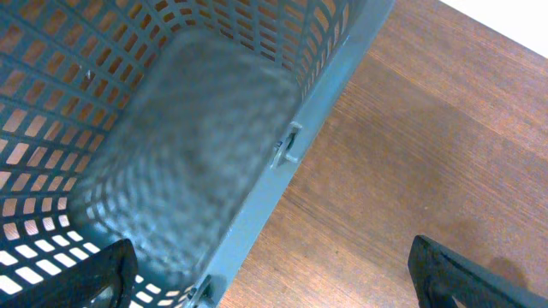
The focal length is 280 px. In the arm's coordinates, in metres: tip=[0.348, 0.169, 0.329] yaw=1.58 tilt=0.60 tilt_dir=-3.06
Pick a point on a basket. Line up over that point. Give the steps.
Basket: pixel (90, 51)
Where the gripper would land: (284, 208)
Error right in the picture ~ -0.237 m
Error up in the picture ~ 0.190 m
Picture right, in the arm's axes = (cos(yaw), sin(yaw)) = (cos(1.58), sin(1.58)) = (-0.009, 1.000)
Picture up, in the arm's axes = (-sin(yaw), cos(yaw)) = (-1.000, -0.009)
Move = error right * picture right + error up * picture up = -0.237 * (-0.009, 1.000) + 0.190 * (-1.000, -0.009) = (-0.188, -0.239) m
Target = tip + move = (0.348, 0.169) + (-0.188, -0.239) = (0.160, -0.070) m
Distance to move = sqrt((-0.188)**2 + (-0.239)**2) = 0.304 m
Lined up to begin with (within 0.02 m)? 0.304 >= 0.02, so no
